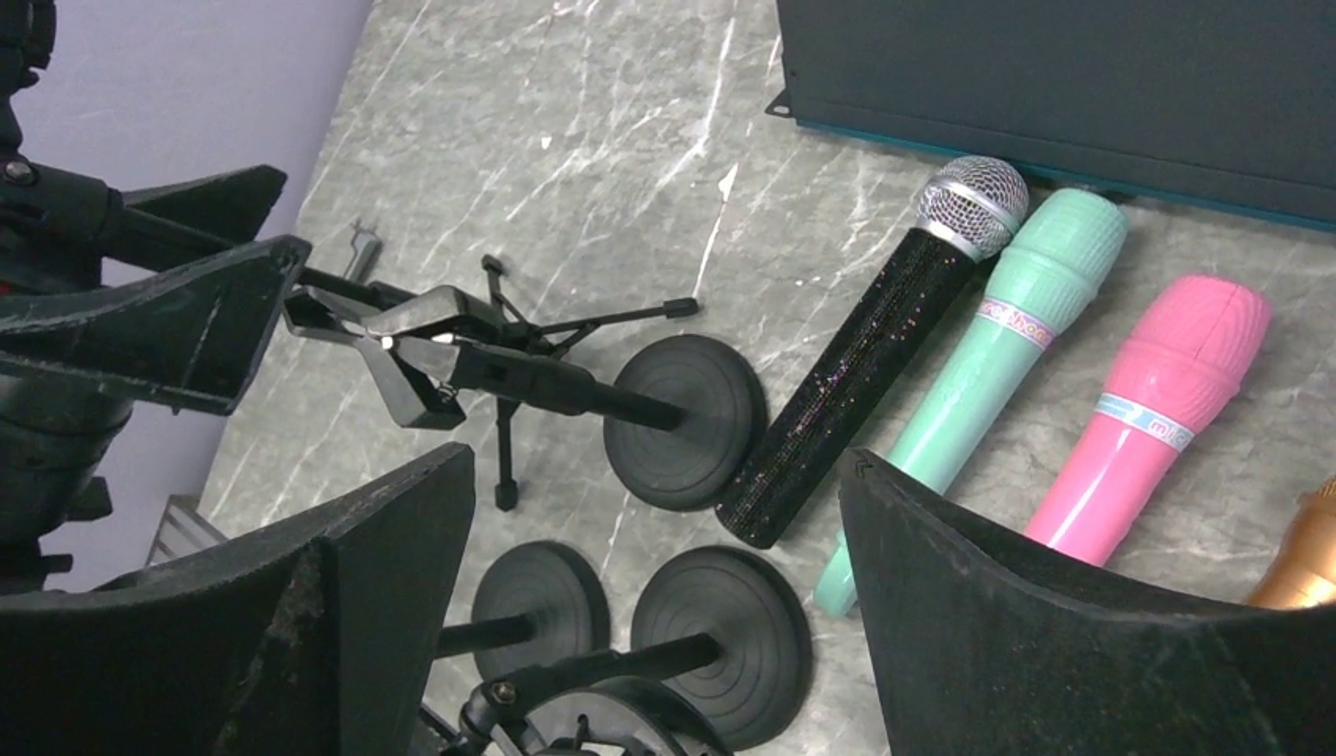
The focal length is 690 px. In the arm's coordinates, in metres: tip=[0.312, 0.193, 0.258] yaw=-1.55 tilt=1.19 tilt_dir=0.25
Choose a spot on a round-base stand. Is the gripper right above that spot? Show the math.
Round-base stand: at (695, 416)
Spot straight below the gripper: (913, 515)
Offset right in the picture ≈ -0.117 m
Offset up in the picture ≈ 0.060 m
Picture right, in the arm's axes = (cos(yaw), sin(yaw)) = (cos(-1.55), sin(-1.55)) = (0.021, -1.000)
Picture up, in the arm's axes = (-sin(yaw), cos(yaw)) = (1.000, 0.021)
Move = offset right × picture right + offset up × picture up = -0.117 × (0.021, -1.000) + 0.060 × (1.000, 0.021) = (0.058, 0.118) m
New position = tip + move = (0.312, 0.193) + (0.058, 0.118) = (0.370, 0.311) m
Length of the move = √(0.058² + 0.118²) = 0.131 m
Lined up (within 0.02 m)? 0.131 ≥ 0.02, so no
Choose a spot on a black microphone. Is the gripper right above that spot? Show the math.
Black microphone: at (883, 348)
Spot straight below the gripper: (913, 515)
Offset right in the picture ≈ 0.000 m
Offset up in the picture ≈ 0.082 m
Picture right, in the arm's axes = (cos(yaw), sin(yaw)) = (cos(-1.55), sin(-1.55)) = (0.021, -1.000)
Picture up, in the arm's axes = (-sin(yaw), cos(yaw)) = (1.000, 0.021)
Move = offset right × picture right + offset up × picture up = 0.000 × (0.021, -1.000) + 0.082 × (1.000, 0.021) = (0.082, 0.002) m
New position = tip + move = (0.312, 0.193) + (0.082, 0.002) = (0.394, 0.195) m
Length of the move = √(0.082² + 0.002²) = 0.082 m
Lined up (within 0.02 m)? 0.082 ≥ 0.02, so no
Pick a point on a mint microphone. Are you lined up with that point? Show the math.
Mint microphone: at (994, 355)
Spot straight below the gripper: (913, 515)
Offset right in the picture ≈ 0.051 m
Offset up in the picture ≈ 0.070 m
Picture right, in the arm's axes = (cos(yaw), sin(yaw)) = (cos(-1.55), sin(-1.55)) = (0.021, -1.000)
Picture up, in the arm's axes = (-sin(yaw), cos(yaw)) = (1.000, 0.021)
Move = offset right × picture right + offset up × picture up = 0.051 × (0.021, -1.000) + 0.070 × (1.000, 0.021) = (0.071, -0.050) m
New position = tip + move = (0.312, 0.193) + (0.071, -0.050) = (0.383, 0.143) m
Length of the move = √(0.071² + (-0.050)²) = 0.087 m
Lined up (within 0.02 m)? 0.087 ≥ 0.02, so no
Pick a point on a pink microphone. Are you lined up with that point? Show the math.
Pink microphone: at (1158, 410)
Spot straight below the gripper: (913, 515)
Offset right in the picture ≈ 0.111 m
Offset up in the picture ≈ 0.037 m
Picture right, in the arm's axes = (cos(yaw), sin(yaw)) = (cos(-1.55), sin(-1.55)) = (0.021, -1.000)
Picture up, in the arm's axes = (-sin(yaw), cos(yaw)) = (1.000, 0.021)
Move = offset right × picture right + offset up × picture up = 0.111 × (0.021, -1.000) + 0.037 × (1.000, 0.021) = (0.039, -0.110) m
New position = tip + move = (0.312, 0.193) + (0.039, -0.110) = (0.351, 0.083) m
Length of the move = √(0.039² + (-0.110)²) = 0.117 m
Lined up (within 0.02 m)? 0.117 ≥ 0.02, so no
